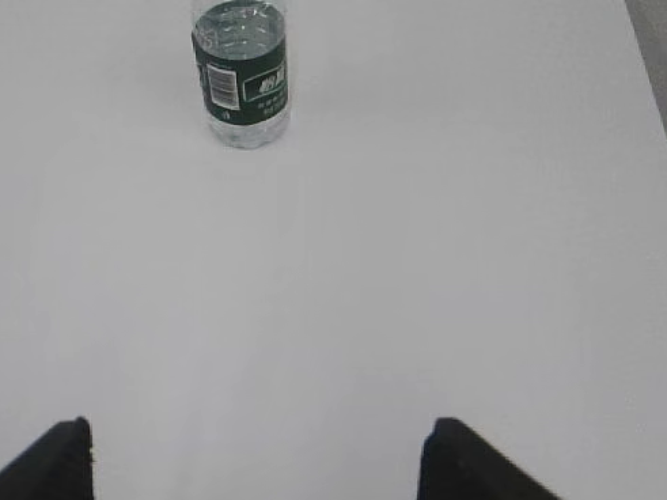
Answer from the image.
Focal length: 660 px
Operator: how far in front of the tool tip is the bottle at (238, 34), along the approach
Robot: About 33.8 centimeters.
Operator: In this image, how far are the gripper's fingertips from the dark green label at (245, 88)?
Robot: About 35.1 centimeters.
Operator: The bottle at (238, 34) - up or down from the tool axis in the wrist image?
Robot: Up.
